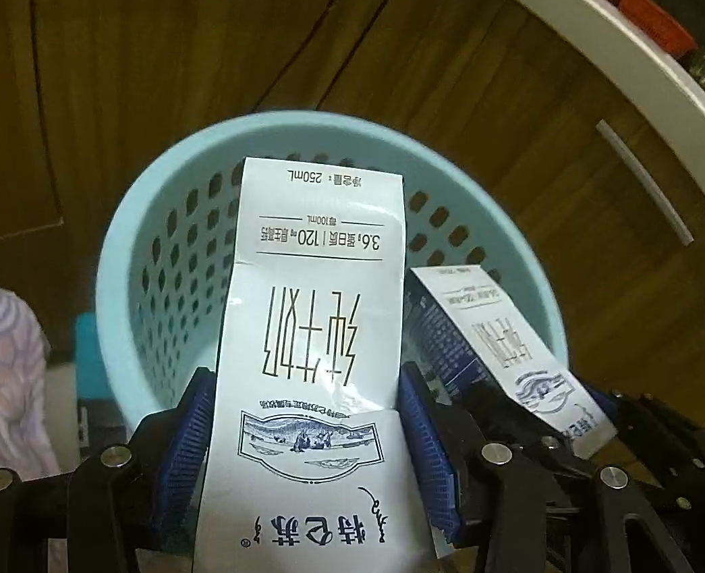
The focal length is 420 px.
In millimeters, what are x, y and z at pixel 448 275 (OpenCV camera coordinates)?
(51, -6, 218)

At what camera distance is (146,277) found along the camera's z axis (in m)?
0.194

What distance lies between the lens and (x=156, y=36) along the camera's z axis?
0.878 ft

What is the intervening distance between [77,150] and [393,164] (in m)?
0.296

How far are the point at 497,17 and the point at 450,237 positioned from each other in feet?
0.964

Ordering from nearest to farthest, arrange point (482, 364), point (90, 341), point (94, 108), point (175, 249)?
point (482, 364), point (175, 249), point (94, 108), point (90, 341)

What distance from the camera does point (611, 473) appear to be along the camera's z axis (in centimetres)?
6.9

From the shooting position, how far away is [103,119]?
307 millimetres

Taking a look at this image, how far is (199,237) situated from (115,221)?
10.0 centimetres

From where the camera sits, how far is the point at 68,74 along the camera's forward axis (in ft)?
0.813

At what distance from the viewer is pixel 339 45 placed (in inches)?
14.62

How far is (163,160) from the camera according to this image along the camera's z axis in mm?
195

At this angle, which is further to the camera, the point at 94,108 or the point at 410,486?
the point at 94,108

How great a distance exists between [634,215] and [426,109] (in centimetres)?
30.9

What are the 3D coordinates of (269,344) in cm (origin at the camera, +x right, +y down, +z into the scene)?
(-2.2, 1.6, 11.0)

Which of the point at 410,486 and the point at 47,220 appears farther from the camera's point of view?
the point at 47,220

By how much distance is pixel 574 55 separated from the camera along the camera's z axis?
1.071 ft

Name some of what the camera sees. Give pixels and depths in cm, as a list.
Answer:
- light blue perforated basket [147, 258]: 19.2 cm
- wooden cabinet doors [106, 48]: 25.0 cm
